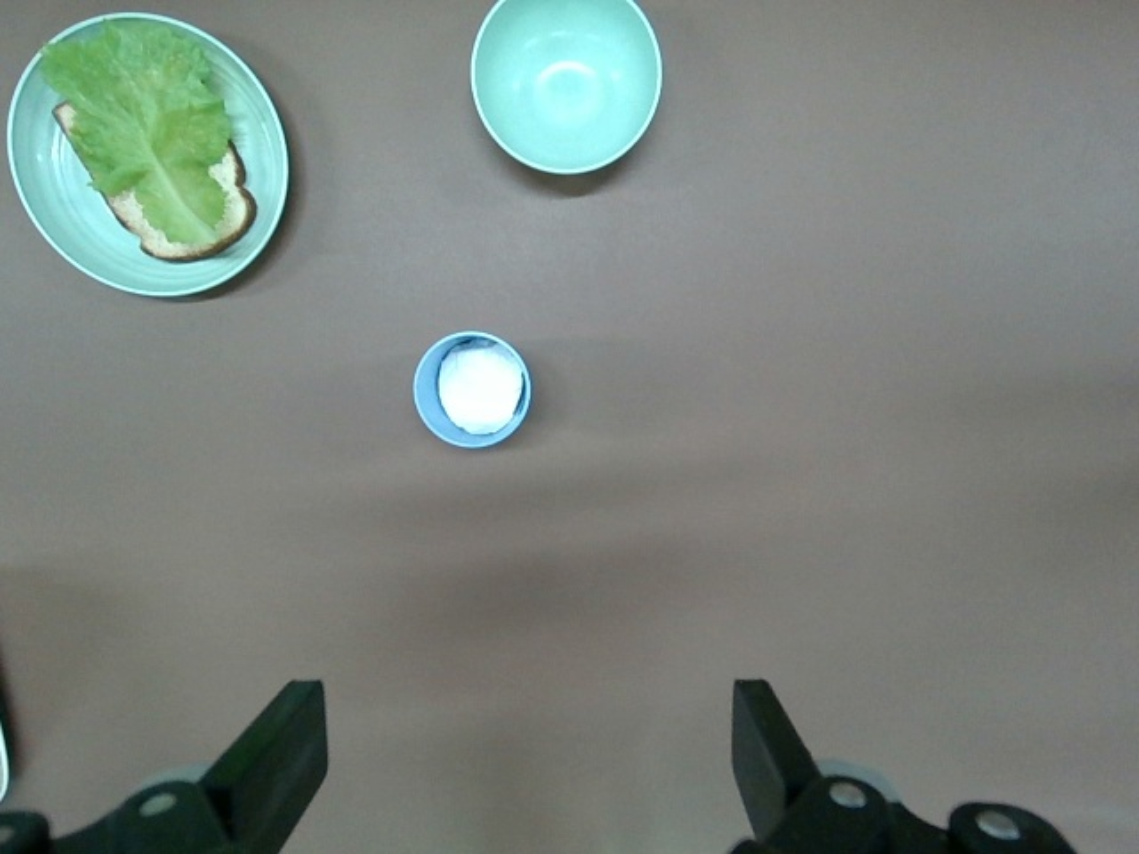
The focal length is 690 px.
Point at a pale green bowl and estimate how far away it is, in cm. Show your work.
Location: (566, 72)
Opposite edges: (472, 87), (661, 87)
Size in the image = 661 − 472 = 189 px
True size ≈ 13.7 cm
Distance = focal length × true size / size in the image = 690 × 13.7 / 189 = 50.0 cm
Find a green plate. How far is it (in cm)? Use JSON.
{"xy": [68, 212], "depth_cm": 52.7}
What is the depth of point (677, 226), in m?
0.56
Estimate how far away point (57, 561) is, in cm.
57.7
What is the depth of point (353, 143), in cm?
53.4
